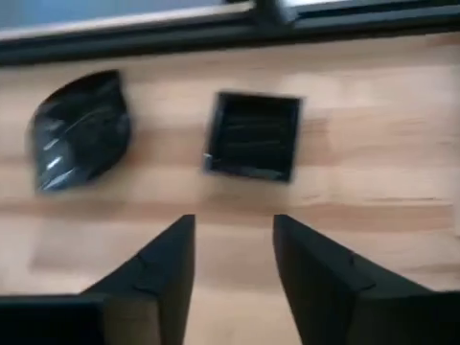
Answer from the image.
Input: Sideways move to line up with the leaf-shaped dish at pixel column 80, row 126, please. Give it in m. A rough figure will do.
Output: 0.11 m to the left
Input: Sideways move to line up with the square dish at pixel column 253, row 136, please. Give it in m. A rough figure will do.
Output: 0.02 m to the right
Input: What advance is still needed to bring the fingertips level with the leaf-shaped dish at pixel column 80, row 126 (m)? A rough figure will do.
Output: 0.14 m
Input: How much more forward travel do the fingers need to be level with the square dish at pixel column 253, row 136 (m)? A rough figure will do.
Output: 0.12 m
